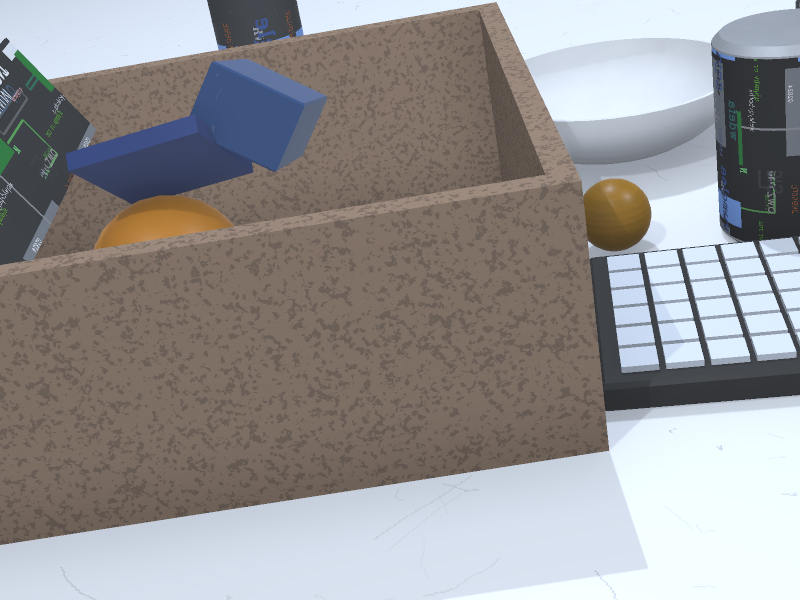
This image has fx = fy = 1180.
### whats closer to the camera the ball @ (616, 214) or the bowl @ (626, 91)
ball

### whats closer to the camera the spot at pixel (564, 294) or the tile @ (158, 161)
spot at pixel (564, 294)

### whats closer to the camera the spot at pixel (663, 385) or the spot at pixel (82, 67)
spot at pixel (663, 385)

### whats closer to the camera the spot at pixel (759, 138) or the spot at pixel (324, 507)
spot at pixel (324, 507)

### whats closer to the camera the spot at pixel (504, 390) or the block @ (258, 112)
spot at pixel (504, 390)

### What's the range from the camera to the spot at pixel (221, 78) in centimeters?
55.4

